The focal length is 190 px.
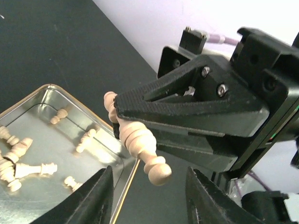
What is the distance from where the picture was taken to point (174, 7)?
0.549 m

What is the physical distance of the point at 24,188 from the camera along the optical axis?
0.758 ft

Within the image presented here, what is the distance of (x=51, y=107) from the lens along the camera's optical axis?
30.4cm

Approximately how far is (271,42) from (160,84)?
0.224 ft

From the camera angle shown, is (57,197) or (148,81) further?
(148,81)

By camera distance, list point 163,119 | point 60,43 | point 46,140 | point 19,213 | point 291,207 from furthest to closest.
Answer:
point 60,43, point 291,207, point 46,140, point 19,213, point 163,119

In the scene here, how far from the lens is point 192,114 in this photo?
99 mm

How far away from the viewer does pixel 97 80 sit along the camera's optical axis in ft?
1.375

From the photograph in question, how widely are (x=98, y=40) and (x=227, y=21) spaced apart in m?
0.351

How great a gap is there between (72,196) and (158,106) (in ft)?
0.201

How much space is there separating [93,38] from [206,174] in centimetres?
45.9

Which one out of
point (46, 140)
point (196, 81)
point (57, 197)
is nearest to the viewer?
point (196, 81)

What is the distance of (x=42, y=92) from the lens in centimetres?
27.5

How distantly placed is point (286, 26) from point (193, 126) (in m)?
0.515

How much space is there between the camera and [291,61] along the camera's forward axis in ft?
0.323

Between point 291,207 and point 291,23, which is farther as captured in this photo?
point 291,23

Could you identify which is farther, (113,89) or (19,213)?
(113,89)

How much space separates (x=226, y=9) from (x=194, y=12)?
8.4 centimetres

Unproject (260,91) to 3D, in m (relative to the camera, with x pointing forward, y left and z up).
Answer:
(0.105, -0.062, 0.012)

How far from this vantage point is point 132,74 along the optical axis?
51.7cm

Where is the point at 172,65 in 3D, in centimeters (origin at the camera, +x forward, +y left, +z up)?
(19.0, -2.4, 4.7)

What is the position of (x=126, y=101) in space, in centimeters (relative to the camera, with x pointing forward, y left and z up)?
(10.8, 1.3, 0.6)

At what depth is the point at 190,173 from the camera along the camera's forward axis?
0.088 m
